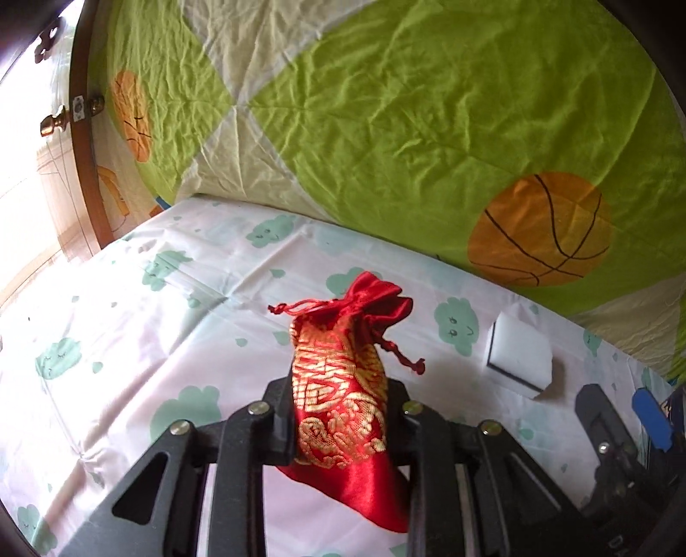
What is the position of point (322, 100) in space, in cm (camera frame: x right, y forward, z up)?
(-1.1, 17.7, 16.1)

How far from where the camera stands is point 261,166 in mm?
248

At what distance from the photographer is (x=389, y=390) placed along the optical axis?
8.9 centimetres

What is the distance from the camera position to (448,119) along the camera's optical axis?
0.15 meters

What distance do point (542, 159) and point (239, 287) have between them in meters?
0.27

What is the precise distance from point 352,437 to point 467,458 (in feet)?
0.12

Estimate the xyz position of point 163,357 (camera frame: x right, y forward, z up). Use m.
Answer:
(-0.119, 0.150, -0.045)

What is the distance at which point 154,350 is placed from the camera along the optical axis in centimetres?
15.3

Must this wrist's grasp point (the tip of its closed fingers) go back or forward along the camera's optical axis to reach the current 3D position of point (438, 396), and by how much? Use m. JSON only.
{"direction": "forward", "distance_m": 0.027}

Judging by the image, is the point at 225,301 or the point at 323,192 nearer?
the point at 225,301

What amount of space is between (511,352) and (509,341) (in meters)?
0.01

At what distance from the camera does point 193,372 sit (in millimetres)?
147

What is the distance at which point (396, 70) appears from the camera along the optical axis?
140mm

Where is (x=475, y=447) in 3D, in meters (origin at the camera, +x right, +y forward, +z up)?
(0.042, 0.061, -0.046)

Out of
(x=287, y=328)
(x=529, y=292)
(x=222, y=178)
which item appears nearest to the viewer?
(x=287, y=328)

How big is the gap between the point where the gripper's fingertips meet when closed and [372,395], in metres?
0.06

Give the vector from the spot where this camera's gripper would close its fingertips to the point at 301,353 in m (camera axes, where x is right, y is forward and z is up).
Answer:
(-0.013, -0.032, 0.011)

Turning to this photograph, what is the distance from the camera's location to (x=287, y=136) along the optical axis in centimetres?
21.2

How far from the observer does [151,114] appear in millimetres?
230

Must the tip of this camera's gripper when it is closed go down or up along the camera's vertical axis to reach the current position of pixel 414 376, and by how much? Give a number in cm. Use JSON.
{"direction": "down", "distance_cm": 2.3}

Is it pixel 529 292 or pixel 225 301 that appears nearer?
pixel 225 301

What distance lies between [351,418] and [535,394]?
0.18m

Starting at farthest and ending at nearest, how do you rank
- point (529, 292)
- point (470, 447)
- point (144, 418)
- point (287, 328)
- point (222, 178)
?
1. point (222, 178)
2. point (529, 292)
3. point (287, 328)
4. point (144, 418)
5. point (470, 447)

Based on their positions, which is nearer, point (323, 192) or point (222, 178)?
point (323, 192)

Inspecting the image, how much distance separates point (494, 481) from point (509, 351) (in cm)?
14.3

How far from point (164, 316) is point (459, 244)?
0.27m

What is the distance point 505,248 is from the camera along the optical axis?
0.20 metres
